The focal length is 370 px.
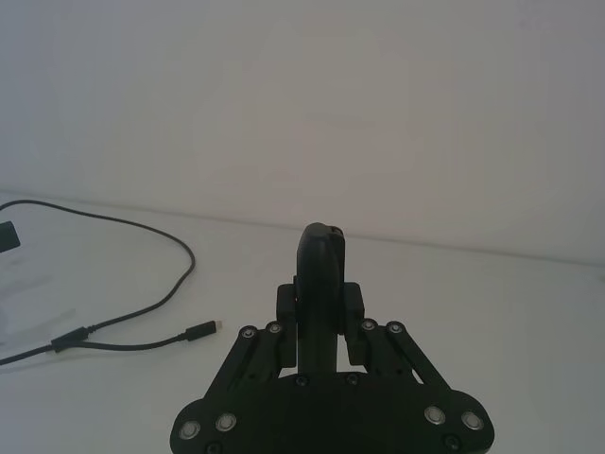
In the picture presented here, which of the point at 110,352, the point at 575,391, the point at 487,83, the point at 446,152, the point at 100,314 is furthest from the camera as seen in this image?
the point at 446,152

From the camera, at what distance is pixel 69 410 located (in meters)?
0.276

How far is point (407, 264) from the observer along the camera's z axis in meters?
0.442

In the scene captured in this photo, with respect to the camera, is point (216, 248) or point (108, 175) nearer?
point (216, 248)

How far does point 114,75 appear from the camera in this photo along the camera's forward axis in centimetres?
53.5

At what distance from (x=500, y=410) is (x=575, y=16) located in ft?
1.300

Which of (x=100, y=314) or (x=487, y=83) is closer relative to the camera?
(x=100, y=314)

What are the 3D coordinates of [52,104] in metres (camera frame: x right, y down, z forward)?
(-0.400, -0.195, 0.584)

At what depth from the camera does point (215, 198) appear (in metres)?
0.602

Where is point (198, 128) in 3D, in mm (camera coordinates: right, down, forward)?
(-156, -146, 547)

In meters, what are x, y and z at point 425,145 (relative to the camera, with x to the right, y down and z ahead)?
(0.159, -0.107, 0.485)

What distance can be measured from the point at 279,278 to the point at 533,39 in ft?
1.266

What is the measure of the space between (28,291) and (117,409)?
0.222 m

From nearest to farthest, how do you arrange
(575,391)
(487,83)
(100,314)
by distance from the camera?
(575,391)
(100,314)
(487,83)

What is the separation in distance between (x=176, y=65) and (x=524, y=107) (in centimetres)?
44.9

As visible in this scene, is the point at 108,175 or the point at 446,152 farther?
the point at 108,175

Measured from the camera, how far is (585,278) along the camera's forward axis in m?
0.424

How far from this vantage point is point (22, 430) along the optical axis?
0.261 m

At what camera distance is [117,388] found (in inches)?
11.53

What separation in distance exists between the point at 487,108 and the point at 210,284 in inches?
15.36

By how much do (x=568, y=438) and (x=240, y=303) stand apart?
0.291 metres

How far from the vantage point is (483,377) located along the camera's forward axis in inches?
11.64

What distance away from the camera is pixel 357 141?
50.4 cm
